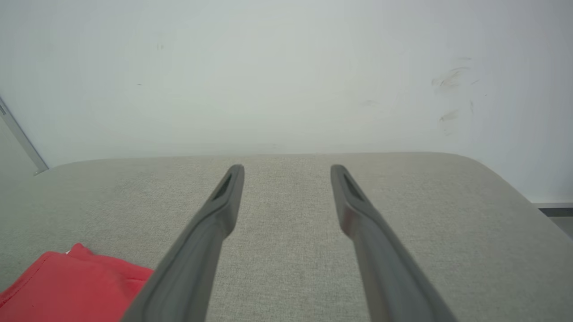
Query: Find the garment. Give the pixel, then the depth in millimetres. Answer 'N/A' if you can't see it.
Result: (67, 286), 224 mm
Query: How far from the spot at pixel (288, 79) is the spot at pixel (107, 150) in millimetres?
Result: They're about 710 mm apart.
